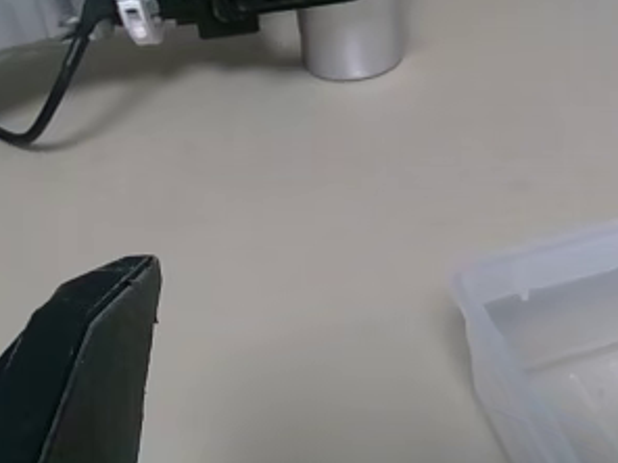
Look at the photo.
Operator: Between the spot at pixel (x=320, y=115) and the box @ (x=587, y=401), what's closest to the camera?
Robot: The box @ (x=587, y=401) sits closer.
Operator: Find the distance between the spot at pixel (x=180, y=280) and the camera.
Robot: Looks like 0.309 metres.
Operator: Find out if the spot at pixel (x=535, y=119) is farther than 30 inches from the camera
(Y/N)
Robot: N
